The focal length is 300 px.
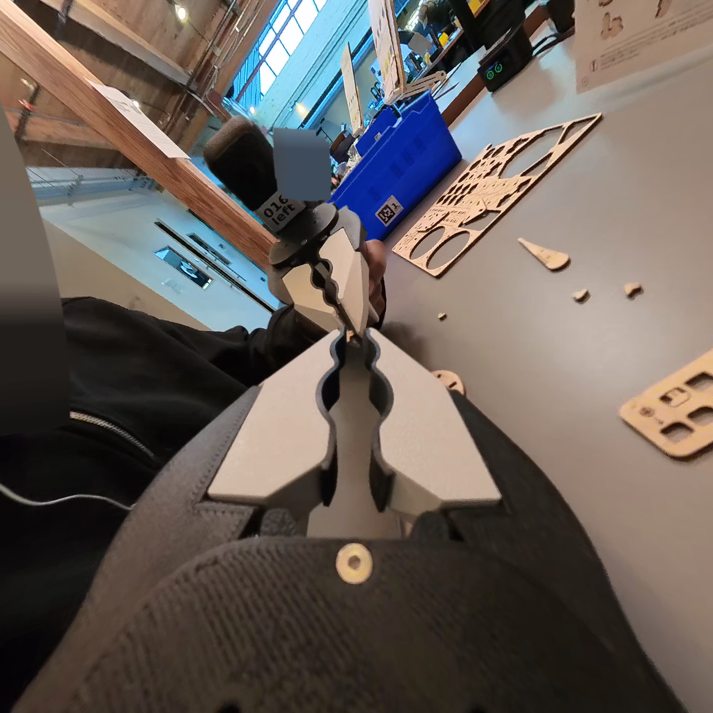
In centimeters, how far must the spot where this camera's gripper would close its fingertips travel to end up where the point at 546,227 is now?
17.9

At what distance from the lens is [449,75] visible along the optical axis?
1.016 meters

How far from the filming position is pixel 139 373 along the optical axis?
1.033 feet

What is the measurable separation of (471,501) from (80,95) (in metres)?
2.352

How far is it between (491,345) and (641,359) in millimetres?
75

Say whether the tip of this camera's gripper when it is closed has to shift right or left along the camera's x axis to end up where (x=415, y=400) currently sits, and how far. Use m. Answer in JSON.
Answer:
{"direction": "right", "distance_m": 0.018}

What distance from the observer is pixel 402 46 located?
392.8cm

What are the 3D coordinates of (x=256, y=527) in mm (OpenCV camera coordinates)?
(-20, 35, 60)

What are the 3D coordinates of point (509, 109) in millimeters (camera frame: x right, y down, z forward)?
(227, -367, 444)

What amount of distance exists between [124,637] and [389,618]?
0.037 meters

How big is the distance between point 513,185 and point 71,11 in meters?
4.379

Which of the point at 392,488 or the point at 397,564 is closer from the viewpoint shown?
the point at 397,564

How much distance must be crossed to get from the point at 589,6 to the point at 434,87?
1.127 meters

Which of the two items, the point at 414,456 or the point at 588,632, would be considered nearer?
the point at 588,632

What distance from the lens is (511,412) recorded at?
0.157 metres

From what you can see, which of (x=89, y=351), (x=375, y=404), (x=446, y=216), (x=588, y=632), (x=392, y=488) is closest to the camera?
(x=588, y=632)

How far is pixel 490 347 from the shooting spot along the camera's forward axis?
0.194m

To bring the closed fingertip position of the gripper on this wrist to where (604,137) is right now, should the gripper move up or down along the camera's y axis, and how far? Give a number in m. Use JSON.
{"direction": "up", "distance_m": 0.158}

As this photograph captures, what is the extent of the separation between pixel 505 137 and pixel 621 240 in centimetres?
31.0

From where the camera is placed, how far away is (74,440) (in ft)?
0.747

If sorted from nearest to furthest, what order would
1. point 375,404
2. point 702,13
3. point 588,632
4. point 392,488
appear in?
point 588,632 < point 392,488 < point 375,404 < point 702,13

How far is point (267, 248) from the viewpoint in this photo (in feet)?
6.279

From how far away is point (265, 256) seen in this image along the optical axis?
1.925 meters

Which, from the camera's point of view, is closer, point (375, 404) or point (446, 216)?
point (375, 404)

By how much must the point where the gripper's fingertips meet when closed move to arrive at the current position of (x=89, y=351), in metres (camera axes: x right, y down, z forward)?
(-0.269, 0.010, 0.149)

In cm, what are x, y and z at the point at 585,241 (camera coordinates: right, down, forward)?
(14.4, -7.2, 18.7)

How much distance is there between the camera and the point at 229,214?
1792 millimetres
